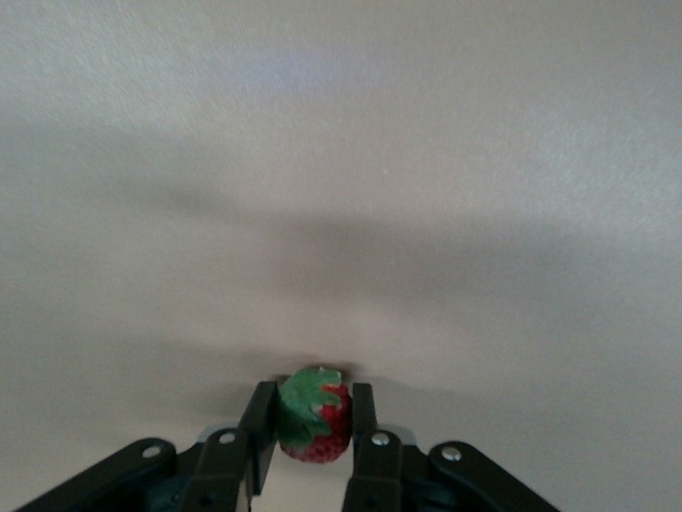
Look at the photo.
- Tell me if the strawberry at x=315, y=427 is nearer to the camera than 20 cm. (Y/N)
- Y
- Is the camera more than 30 cm away from point x=53, y=434? (Y/N)
- N
- If I'm looking through this camera, how far away is point x=118, y=232? No need to be exact.
- The depth is 15 cm.
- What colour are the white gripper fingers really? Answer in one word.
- Black
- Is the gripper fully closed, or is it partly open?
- Partly open, around an object
- How far is point x=331, y=92 from where the picture was taken? No need to be exact.
- 14 cm or so.
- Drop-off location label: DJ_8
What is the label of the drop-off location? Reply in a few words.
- DJ_8
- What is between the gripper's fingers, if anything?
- A red strawberry with a green top
